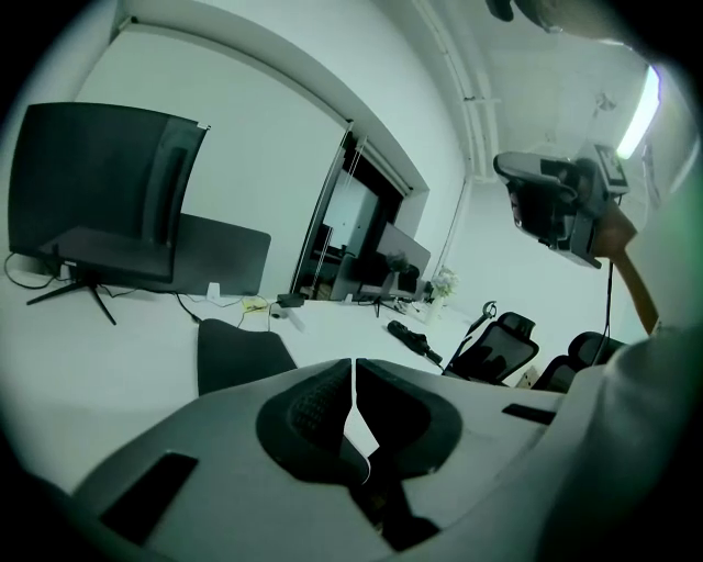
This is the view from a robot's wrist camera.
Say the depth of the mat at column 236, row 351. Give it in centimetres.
The depth is 32.3 cm.
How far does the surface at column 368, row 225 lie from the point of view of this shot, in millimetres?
Looks like 1406 mm.
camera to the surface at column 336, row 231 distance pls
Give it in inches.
Approximately 46.7 in.
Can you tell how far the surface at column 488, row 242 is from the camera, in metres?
I'd estimate 2.090 m.
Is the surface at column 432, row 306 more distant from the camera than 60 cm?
Yes
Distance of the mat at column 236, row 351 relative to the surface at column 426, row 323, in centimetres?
Around 112.1 cm, point to point.
